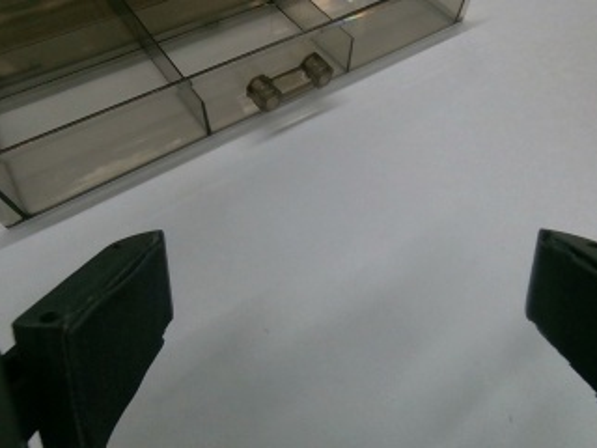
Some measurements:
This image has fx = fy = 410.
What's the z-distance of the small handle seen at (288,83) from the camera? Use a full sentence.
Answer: The small handle seen at (288,83) appears at a camera distance of 6.4 inches.
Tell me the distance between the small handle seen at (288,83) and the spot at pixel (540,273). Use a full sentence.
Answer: The distance separating the small handle seen at (288,83) and the spot at pixel (540,273) is roughly 4.6 inches.
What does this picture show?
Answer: A see-through, smoky-tinted compartment box sits on a plain white surface, with two dark gripper fingers in the foreground.
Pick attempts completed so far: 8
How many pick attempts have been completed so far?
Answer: 8 pick attempts
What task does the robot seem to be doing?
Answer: It seems to be reaching with an open gripper towards a clear divided container, perhaps to grasp or move it.
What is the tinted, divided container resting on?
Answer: A plain white surface
